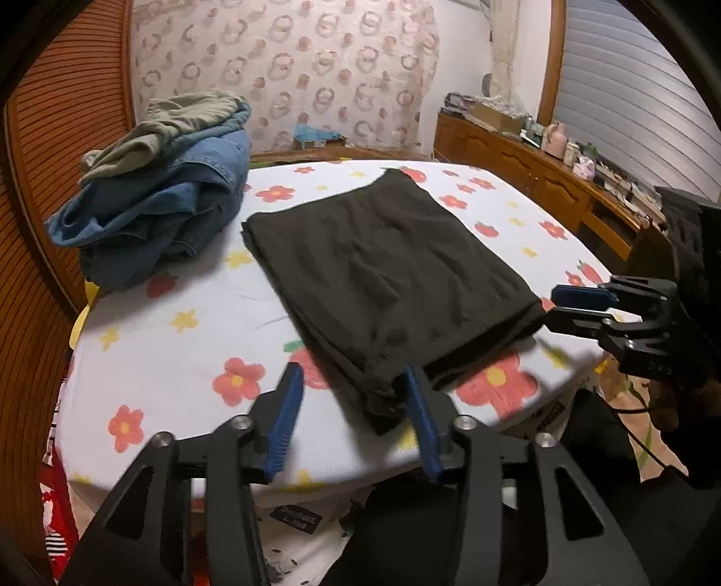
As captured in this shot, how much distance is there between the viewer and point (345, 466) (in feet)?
0.44

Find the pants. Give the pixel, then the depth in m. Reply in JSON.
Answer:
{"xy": [388, 265], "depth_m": 0.237}

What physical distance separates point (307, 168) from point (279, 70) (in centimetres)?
173.9

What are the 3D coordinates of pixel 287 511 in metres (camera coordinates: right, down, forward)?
(-0.052, 0.169, 0.173)

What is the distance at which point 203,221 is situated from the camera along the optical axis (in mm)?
233

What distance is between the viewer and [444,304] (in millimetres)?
205

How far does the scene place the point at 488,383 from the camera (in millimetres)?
174

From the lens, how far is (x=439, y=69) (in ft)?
5.11

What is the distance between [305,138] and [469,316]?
1.97m

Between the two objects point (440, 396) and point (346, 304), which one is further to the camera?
point (346, 304)

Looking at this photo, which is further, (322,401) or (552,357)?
(552,357)

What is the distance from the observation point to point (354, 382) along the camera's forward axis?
0.532 ft

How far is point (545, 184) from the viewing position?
1142mm

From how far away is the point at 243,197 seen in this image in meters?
0.33

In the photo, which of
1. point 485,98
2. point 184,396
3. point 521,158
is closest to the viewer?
point 184,396

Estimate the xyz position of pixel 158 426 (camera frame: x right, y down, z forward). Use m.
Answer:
(-0.125, 0.080, 0.134)

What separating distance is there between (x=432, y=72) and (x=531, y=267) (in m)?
2.23

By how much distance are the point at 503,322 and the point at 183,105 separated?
444 millimetres
